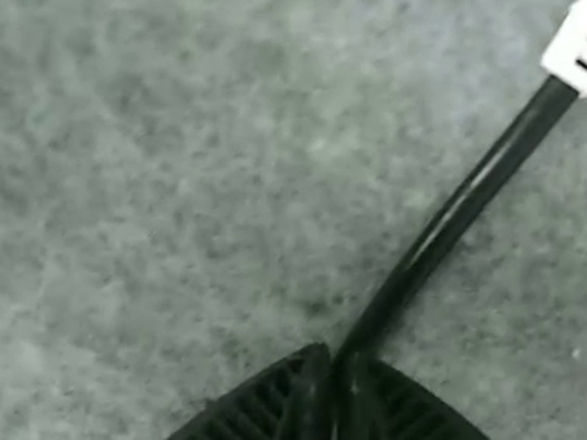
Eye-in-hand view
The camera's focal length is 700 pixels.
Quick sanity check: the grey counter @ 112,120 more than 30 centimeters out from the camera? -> no
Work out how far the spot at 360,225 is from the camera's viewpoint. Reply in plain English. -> Around 10.7 centimeters.
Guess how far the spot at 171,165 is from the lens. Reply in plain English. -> About 11.0 centimeters.
